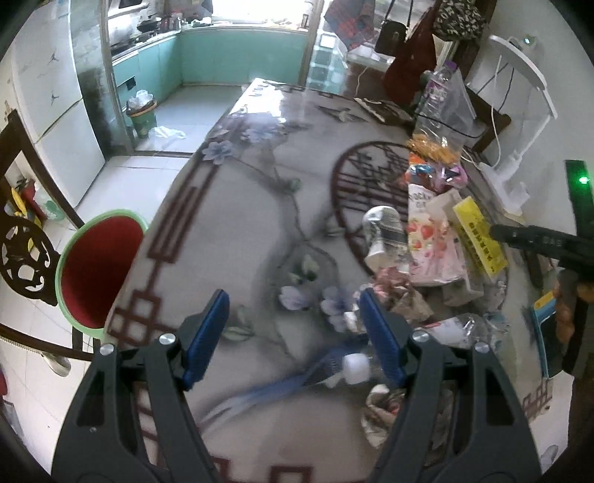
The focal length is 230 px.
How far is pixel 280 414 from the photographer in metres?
0.172

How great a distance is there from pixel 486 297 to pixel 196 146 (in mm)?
1770

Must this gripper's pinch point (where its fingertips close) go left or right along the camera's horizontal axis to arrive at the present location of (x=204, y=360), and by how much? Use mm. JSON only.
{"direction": "left", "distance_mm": 36}

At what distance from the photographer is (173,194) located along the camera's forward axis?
0.296 metres

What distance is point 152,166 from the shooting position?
1.319m

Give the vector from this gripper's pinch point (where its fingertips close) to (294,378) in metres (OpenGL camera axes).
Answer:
(-0.001, -0.112, -0.065)

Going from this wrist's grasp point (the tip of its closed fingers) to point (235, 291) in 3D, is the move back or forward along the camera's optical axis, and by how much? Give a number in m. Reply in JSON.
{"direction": "forward", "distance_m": 0.107}

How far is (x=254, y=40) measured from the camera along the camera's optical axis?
1.716 meters

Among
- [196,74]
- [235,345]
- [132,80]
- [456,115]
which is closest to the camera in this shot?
[235,345]

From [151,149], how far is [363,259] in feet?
5.779

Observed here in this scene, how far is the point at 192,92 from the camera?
2.026 m

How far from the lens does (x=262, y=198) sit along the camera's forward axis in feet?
1.037

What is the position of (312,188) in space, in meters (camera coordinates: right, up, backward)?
(0.026, 0.068, -0.343)

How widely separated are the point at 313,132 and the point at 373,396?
45.1cm

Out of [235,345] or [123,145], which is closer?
[235,345]

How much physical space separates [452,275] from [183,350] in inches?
11.77

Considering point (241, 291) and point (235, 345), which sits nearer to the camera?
point (235, 345)

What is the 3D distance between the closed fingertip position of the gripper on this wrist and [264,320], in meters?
0.116

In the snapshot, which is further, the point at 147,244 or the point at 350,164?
the point at 350,164

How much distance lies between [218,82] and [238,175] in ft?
8.493

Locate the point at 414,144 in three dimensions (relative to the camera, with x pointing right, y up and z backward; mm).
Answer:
(290, 217, -476)

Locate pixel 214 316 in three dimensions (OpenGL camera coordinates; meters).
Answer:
(-0.037, -0.038, -0.094)

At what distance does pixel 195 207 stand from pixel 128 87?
194.8 centimetres

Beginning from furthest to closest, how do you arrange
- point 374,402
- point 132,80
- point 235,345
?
point 132,80, point 235,345, point 374,402

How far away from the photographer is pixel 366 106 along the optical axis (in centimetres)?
53.7

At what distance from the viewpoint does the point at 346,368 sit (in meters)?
0.188

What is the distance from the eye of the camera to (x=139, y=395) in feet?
0.487
